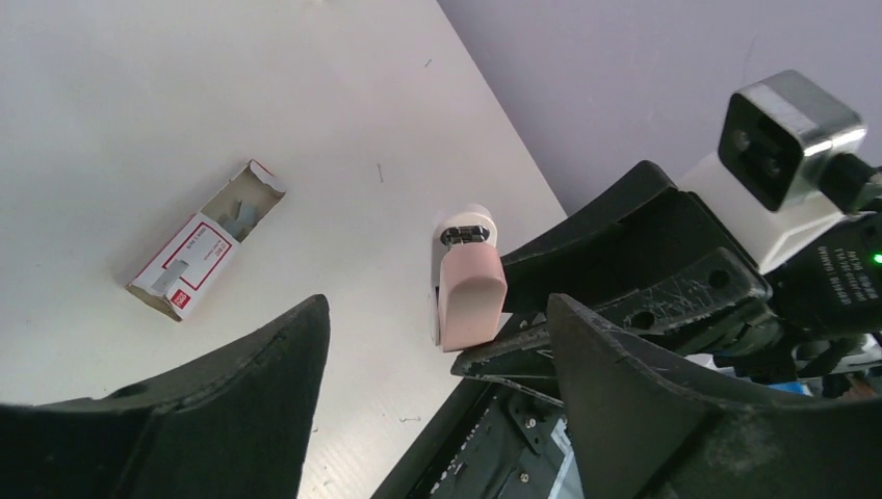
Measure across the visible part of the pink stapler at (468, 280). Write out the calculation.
True size ~ 5.6 cm
Opposite edges: (465, 209), (472, 345)
Apparent size = sqrt((472 - 465)**2 + (345 - 209)**2) = 136 px
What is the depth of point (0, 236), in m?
0.249
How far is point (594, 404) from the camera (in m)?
0.105
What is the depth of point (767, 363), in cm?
27.7
